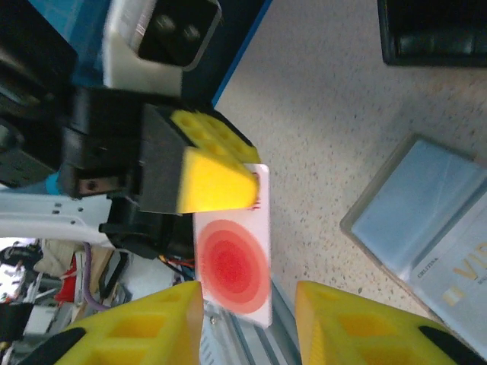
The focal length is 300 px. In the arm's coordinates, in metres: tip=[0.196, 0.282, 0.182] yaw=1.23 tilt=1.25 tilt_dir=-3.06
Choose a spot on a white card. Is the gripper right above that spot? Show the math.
White card: pixel (232, 245)
Where the gripper would land: (465, 338)
Offset right in the image ≈ -0.048 m
Offset up in the image ≈ 0.040 m
Image right, in the arm's axes = (cos(yaw), sin(yaw)) = (cos(1.23), sin(1.23)) = (0.334, 0.942)
Image up, in the arm's axes = (-sin(yaw), cos(yaw)) = (-0.942, 0.334)
Move = offset right × image right + offset up × image up = -0.048 × (0.334, 0.942) + 0.040 × (-0.942, 0.334) = (-0.054, -0.032) m
Goal = tip + move = (0.196, 0.282) + (-0.054, -0.032) = (0.142, 0.250) m
Length of the move = √((-0.054)² + (-0.032)²) = 0.063 m
Lined up (within 0.02 m)? 0.063 ≥ 0.02, so no
